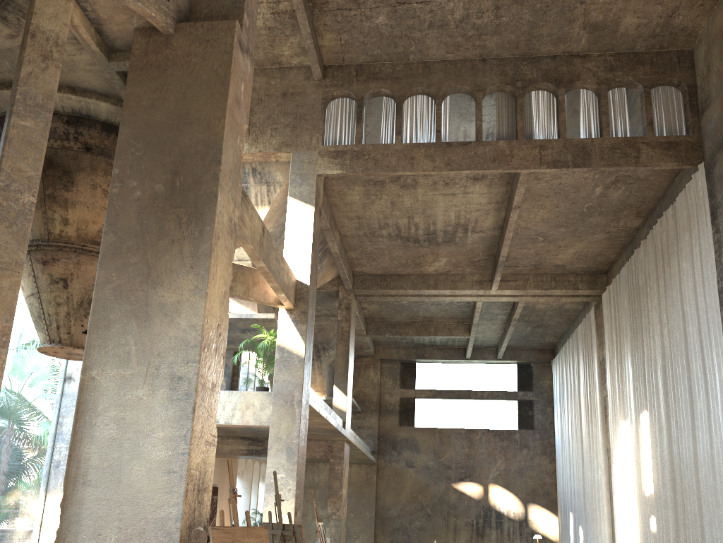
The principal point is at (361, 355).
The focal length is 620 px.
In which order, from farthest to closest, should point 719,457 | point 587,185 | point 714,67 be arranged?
point 587,185
point 714,67
point 719,457

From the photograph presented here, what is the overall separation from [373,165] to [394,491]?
58.8 feet

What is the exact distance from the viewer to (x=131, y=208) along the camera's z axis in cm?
588

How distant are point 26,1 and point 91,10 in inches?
22.7

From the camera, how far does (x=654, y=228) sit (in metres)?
14.9

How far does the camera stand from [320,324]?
24.6 meters

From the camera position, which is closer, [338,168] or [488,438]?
[338,168]

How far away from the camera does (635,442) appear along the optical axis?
16.2 m

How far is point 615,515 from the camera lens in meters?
17.9

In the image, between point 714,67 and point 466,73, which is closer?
point 714,67

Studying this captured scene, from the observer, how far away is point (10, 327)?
510 cm

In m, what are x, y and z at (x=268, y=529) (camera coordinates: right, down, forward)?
(-1.07, 2.01, 7.17)

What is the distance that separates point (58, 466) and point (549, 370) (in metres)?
21.9

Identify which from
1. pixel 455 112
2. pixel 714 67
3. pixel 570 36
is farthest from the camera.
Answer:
pixel 455 112

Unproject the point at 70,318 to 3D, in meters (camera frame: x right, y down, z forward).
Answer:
(-3.88, -0.49, 8.28)

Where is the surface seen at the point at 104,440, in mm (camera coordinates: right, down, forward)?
(-2209, 727, 5340)

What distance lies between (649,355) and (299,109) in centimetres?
1021

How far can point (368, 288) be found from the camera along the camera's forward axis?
20.5m

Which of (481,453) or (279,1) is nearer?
(279,1)

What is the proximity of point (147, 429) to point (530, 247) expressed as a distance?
48.9 ft

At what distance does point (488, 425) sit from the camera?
5578 centimetres

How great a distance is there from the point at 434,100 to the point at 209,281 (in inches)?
400

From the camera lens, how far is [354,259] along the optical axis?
63.7ft
